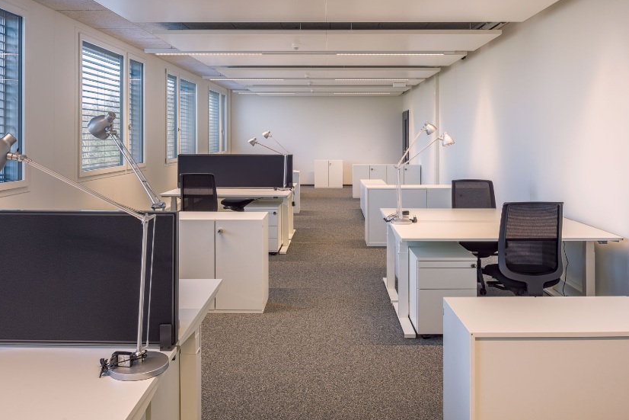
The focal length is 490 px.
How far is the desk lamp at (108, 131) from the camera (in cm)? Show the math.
Edge pixels: (100, 114), (153, 210)
Real size ≈ 38.3 cm
Size in pixels = √((153 - 100)² + (210 - 114)²) = 110 px
Depth = focal length × real size / size in pixels = 490 × 38.3 / 110 = 170.6 cm
